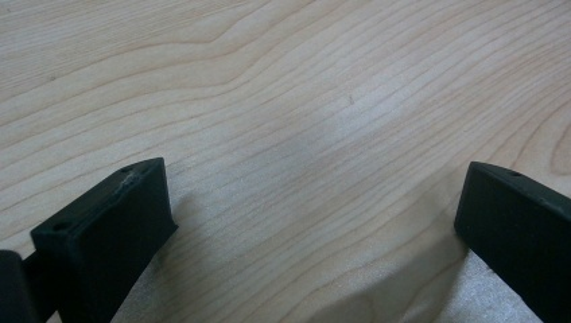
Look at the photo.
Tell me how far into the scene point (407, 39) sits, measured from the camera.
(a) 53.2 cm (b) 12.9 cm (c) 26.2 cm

(b)

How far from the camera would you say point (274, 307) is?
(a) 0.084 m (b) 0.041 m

(a)

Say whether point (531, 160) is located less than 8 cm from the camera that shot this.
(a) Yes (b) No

(b)

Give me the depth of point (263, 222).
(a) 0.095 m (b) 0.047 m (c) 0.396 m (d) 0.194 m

(a)

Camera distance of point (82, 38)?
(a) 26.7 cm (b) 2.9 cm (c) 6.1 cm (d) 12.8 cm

(d)

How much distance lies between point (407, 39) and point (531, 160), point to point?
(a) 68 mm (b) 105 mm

(a)

